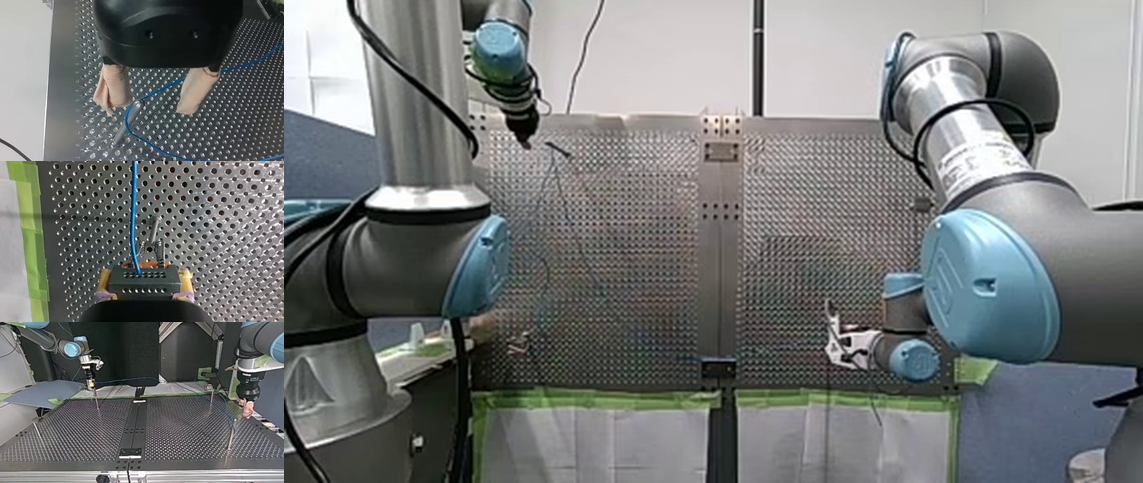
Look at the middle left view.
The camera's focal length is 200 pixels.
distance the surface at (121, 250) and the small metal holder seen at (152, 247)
That's roughly 14.8 cm.

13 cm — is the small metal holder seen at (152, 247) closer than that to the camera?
No.

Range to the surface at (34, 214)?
Somewhere near 35.1 cm.

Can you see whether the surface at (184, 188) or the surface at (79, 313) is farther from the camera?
The surface at (79, 313) is farther.

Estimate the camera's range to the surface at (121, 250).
That's 35.6 cm.

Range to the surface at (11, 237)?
Around 37.6 cm.

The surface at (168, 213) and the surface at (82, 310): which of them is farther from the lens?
I think the surface at (82, 310).

